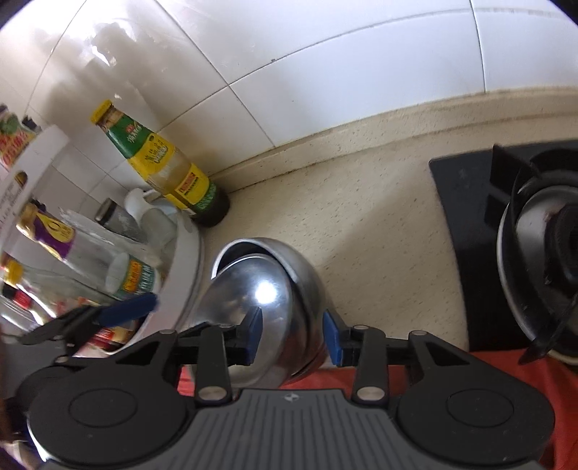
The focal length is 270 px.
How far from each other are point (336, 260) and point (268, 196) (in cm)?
16.7

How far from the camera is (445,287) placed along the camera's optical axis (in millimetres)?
223

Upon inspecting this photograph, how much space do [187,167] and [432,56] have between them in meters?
0.36

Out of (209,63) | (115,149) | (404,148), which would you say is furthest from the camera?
(115,149)

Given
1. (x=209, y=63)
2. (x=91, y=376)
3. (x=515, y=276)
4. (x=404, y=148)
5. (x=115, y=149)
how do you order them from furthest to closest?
1. (x=115, y=149)
2. (x=404, y=148)
3. (x=209, y=63)
4. (x=515, y=276)
5. (x=91, y=376)

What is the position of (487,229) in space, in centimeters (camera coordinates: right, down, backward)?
(20.0, -2.2, -22.0)

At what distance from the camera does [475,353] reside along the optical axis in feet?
0.57

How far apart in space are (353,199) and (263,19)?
0.810 feet

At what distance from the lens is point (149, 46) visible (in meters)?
0.23

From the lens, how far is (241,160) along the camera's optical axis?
41.4 centimetres

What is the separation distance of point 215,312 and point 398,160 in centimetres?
28.9

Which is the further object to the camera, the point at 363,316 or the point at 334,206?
the point at 334,206

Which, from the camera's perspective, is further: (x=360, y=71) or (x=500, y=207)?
(x=360, y=71)

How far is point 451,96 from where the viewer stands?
0.27m

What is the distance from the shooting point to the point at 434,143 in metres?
0.30

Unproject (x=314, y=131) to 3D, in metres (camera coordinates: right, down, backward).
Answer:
(0.035, -0.168, -0.356)

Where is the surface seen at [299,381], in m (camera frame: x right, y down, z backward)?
(0.009, 0.127, -0.241)

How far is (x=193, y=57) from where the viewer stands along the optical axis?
0.26 meters

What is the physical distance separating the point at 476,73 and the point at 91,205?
76.7cm

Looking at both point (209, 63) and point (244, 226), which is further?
point (244, 226)

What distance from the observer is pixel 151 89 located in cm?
29.2

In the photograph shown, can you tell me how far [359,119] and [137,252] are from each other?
36.5cm

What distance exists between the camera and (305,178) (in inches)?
15.25
